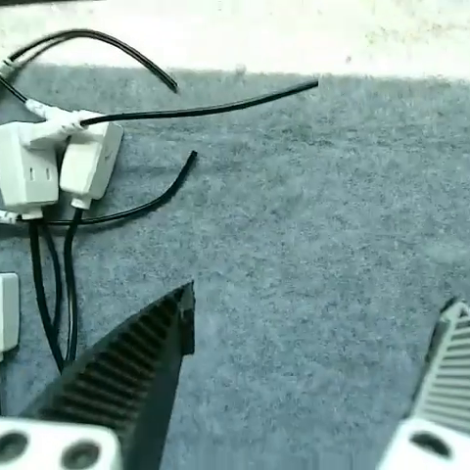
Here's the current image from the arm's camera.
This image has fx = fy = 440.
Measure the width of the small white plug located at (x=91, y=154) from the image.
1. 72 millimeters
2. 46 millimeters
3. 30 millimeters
3
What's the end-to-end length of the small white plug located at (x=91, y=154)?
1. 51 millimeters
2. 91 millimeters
1
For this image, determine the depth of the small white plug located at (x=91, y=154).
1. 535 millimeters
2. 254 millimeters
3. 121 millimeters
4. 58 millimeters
2
